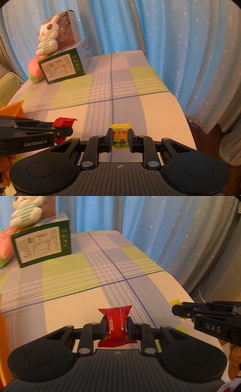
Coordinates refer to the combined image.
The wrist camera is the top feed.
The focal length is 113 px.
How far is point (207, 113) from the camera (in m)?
0.80
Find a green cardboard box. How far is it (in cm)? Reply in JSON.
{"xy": [63, 68], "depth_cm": 41.5}
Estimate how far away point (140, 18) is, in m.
0.48
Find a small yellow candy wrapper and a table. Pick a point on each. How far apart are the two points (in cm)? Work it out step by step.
Small yellow candy wrapper: at (120, 136), depth ≈ 13.2 cm
Table: at (158, 108), depth ≈ 26.9 cm
Offset across the image ≈ 9.8 cm
Depth offset = 26.9 − 13.2 = 13.7 cm
Straight-line distance = √(offset across the image² + depth offset²) = √(9.8² + 13.7²) = 16.8 cm
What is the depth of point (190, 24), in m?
0.41
